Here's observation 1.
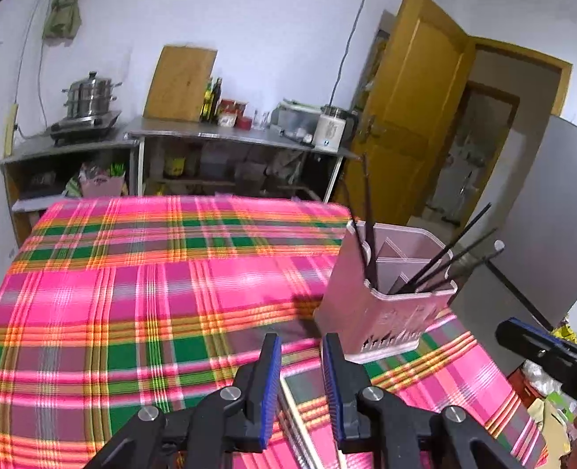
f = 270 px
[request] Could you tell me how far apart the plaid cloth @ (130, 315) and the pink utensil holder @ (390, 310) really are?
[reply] 29.7 cm.
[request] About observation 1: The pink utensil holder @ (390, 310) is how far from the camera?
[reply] 26.1 cm.
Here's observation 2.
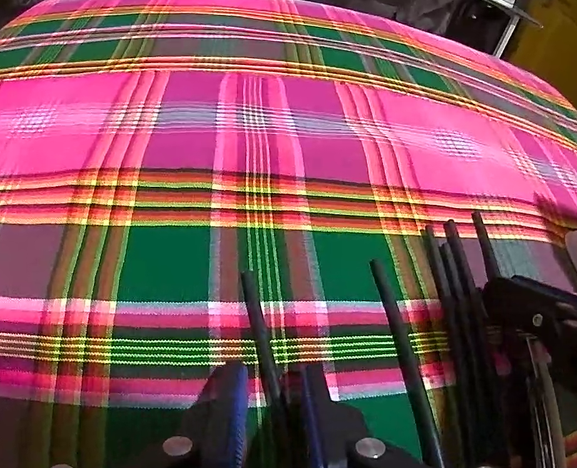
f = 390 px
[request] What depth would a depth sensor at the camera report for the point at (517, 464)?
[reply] 11.7 cm.
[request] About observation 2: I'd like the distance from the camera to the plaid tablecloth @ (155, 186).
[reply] 16.8 cm.
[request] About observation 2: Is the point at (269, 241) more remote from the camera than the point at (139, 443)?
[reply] Yes.
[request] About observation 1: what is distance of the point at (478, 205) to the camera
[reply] 253.0 cm.
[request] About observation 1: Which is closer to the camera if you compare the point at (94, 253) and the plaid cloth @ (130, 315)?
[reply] The plaid cloth @ (130, 315).
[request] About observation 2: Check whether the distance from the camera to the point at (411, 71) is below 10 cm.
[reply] No.
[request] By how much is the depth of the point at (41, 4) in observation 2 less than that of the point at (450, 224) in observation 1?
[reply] 321.9 cm.
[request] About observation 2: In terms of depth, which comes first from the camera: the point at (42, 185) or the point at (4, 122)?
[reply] The point at (42, 185).
